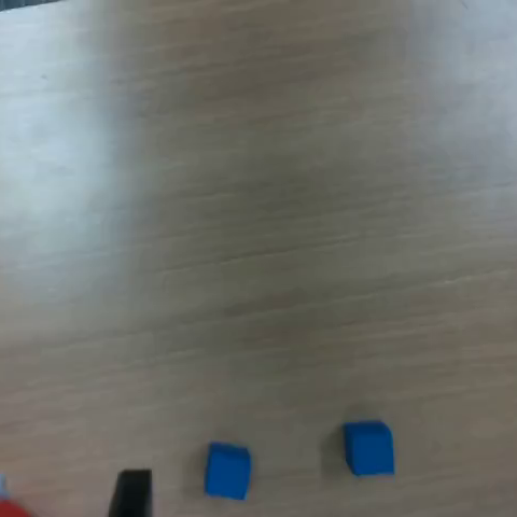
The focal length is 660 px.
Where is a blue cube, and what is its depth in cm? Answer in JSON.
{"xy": [228, 471], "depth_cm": 40.6}
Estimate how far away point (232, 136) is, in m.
0.430
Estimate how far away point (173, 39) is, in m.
0.428
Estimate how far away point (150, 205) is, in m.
0.430
